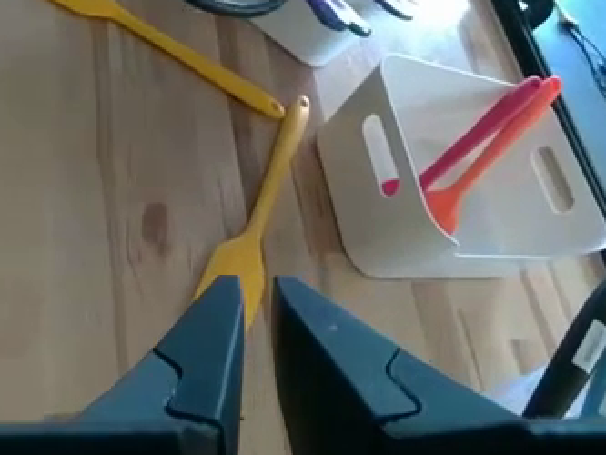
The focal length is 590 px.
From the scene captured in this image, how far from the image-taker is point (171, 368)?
0.224ft

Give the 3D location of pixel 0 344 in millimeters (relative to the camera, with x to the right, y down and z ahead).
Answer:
(-142, 56, 261)

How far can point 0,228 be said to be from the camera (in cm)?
28.2

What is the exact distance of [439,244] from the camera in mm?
372

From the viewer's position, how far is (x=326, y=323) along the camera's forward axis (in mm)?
86

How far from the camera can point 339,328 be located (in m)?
0.084

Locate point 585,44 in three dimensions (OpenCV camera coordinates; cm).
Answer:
(134.2, -89.0, 304.6)

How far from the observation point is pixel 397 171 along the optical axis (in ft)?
1.245

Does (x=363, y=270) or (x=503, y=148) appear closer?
(x=363, y=270)

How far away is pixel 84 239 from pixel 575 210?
0.375 m

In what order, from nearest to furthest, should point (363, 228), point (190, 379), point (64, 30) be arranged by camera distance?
point (190, 379)
point (64, 30)
point (363, 228)

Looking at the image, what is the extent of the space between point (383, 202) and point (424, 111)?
130 mm

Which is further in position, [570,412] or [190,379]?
[570,412]

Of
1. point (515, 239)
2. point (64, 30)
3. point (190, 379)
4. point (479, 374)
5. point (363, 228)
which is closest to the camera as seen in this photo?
point (190, 379)

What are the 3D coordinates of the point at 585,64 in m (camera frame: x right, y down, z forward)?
(1.294, -0.766, 2.946)

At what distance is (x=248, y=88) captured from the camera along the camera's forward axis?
1.382 feet

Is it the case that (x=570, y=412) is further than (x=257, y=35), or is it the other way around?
(x=257, y=35)

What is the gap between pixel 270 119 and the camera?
1.414 feet

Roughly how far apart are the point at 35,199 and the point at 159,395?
0.271 meters

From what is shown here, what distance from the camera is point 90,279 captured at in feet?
0.986

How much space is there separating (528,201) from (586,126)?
2.401 metres

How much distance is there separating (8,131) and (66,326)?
11.3 centimetres

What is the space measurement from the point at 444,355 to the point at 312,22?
0.851ft
